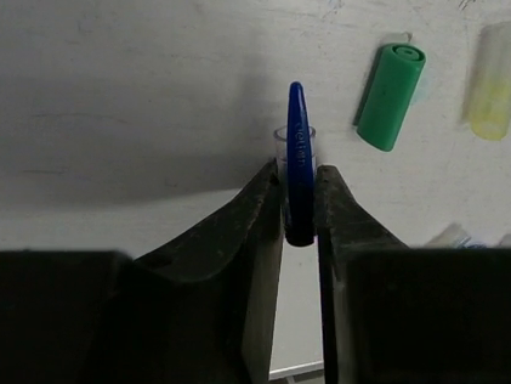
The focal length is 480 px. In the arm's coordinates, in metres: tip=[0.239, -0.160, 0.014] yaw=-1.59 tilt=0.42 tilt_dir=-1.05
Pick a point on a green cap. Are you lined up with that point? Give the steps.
Green cap: at (401, 62)
Going straight down, the gripper lands at: (296, 167)
Offset right in the picture ≈ 0.027 m
Offset up in the picture ≈ 0.039 m
Picture right, in the arm's axes = (cos(yaw), sin(yaw)) = (cos(-1.59), sin(-1.59)) = (-0.019, -1.000)
Picture up, in the arm's axes = (-sin(yaw), cos(yaw)) = (1.000, -0.019)
Move = offset right * picture right + offset up * picture up = 0.027 * (-0.019, -1.000) + 0.039 * (1.000, -0.019) = (0.038, -0.028) m
Target = tip + move = (0.239, -0.160) + (0.038, -0.028) = (0.277, -0.188) m
Distance to move = sqrt(0.038^2 + (-0.028)^2) = 0.047 m
Lined up (within 0.02 m)? 0.047 >= 0.02, so no
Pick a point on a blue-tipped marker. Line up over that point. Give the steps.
Blue-tipped marker: at (300, 176)
Going straight down, the gripper lands at: (296, 167)
Offset right in the picture ≈ -0.005 m
Offset up in the picture ≈ 0.016 m
Picture right, in the arm's axes = (cos(yaw), sin(yaw)) = (cos(-1.59), sin(-1.59)) = (-0.019, -1.000)
Picture up, in the arm's axes = (-sin(yaw), cos(yaw)) = (1.000, -0.019)
Move = offset right * picture right + offset up * picture up = -0.005 * (-0.019, -1.000) + 0.016 * (1.000, -0.019) = (0.016, 0.005) m
Target = tip + move = (0.239, -0.160) + (0.016, 0.005) = (0.255, -0.155) m
Distance to move = sqrt(0.016^2 + 0.005^2) = 0.017 m
Already lined up (within 0.02 m)? 0.017 < 0.02, so yes
